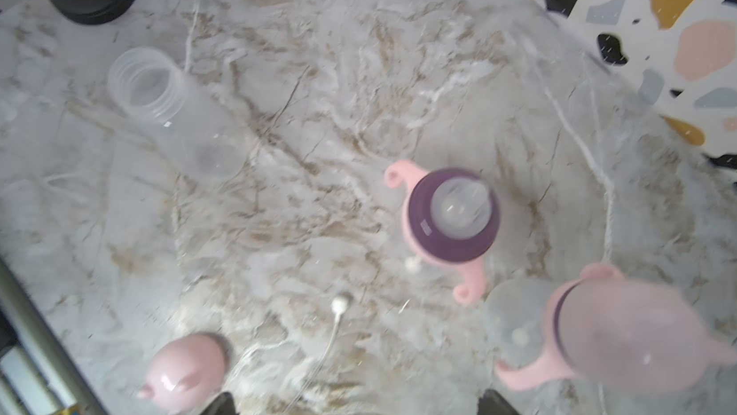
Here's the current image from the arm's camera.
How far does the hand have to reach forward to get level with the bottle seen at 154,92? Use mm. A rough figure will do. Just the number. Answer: 203
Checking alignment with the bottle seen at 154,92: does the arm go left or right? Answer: left
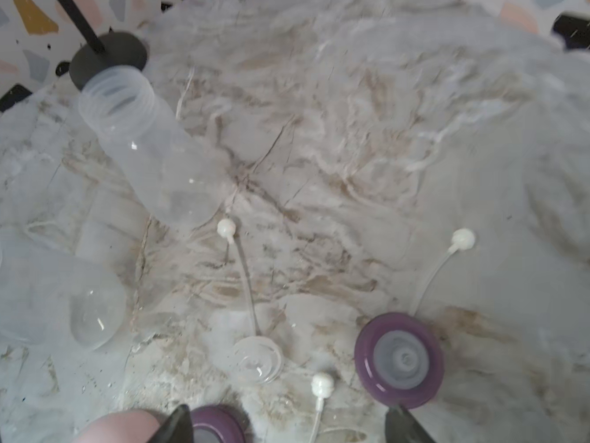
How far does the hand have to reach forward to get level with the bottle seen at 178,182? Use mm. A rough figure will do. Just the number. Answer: 199
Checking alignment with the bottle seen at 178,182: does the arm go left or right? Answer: left
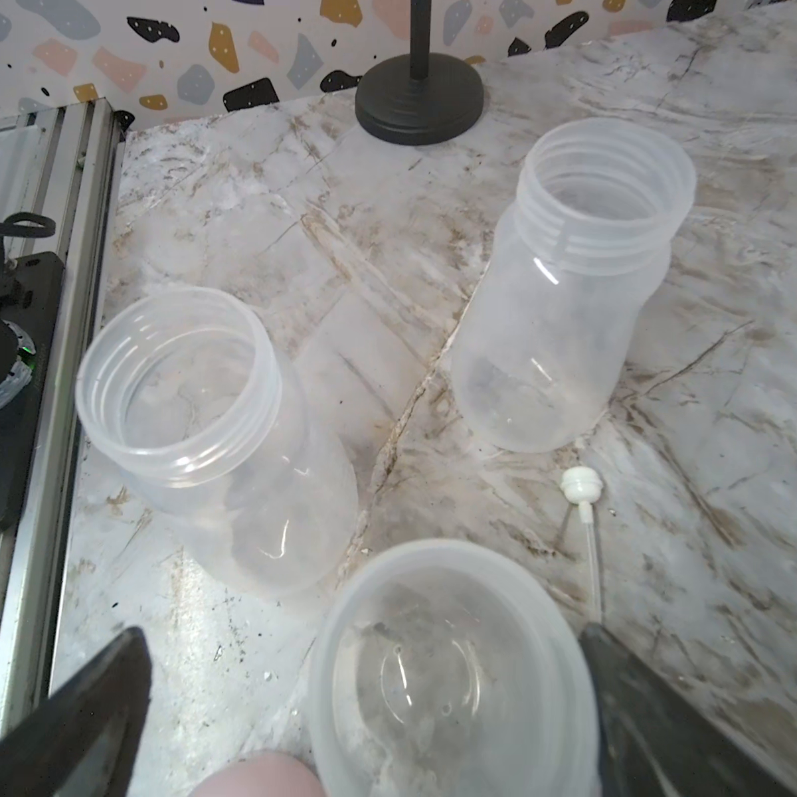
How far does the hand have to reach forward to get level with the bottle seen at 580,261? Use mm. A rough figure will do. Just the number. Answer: 80
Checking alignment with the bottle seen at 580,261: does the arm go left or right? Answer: right
